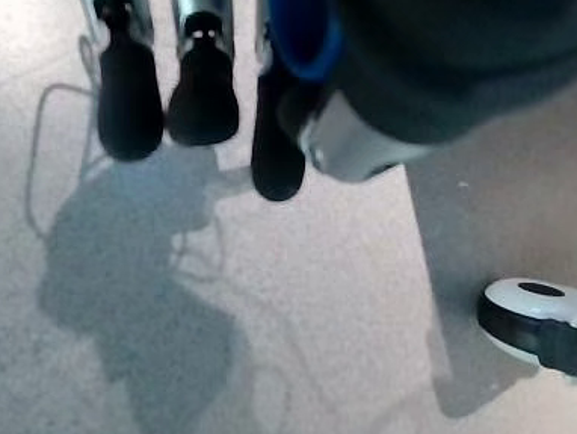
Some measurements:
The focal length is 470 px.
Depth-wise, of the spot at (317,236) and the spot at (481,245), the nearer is the spot at (317,236).
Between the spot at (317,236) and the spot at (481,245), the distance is 8.2 inches.
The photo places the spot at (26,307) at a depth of 14.1 inches.
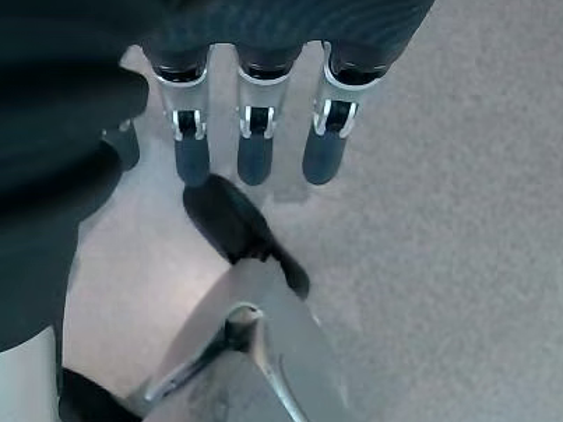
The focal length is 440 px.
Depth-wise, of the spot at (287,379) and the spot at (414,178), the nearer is the spot at (287,379).
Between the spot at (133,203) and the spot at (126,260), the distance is 2.9 inches.
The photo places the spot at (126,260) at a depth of 21.1 inches.
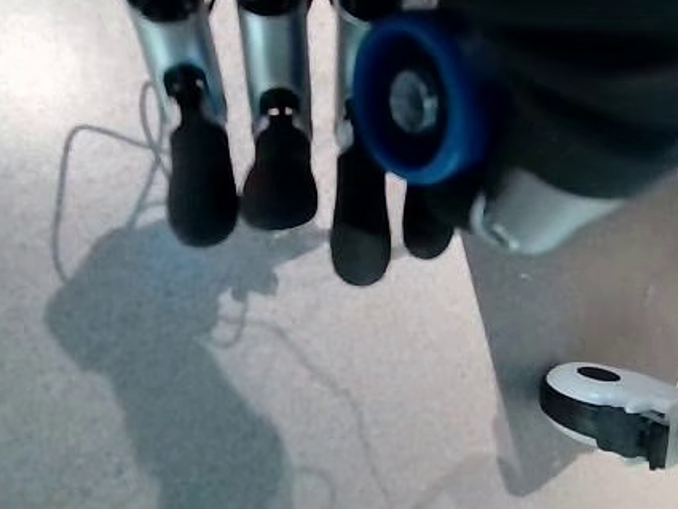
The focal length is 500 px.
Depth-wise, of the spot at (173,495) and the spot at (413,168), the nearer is the spot at (413,168).
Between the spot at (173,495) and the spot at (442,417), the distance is 10.9 inches.
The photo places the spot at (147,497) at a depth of 15.9 inches.
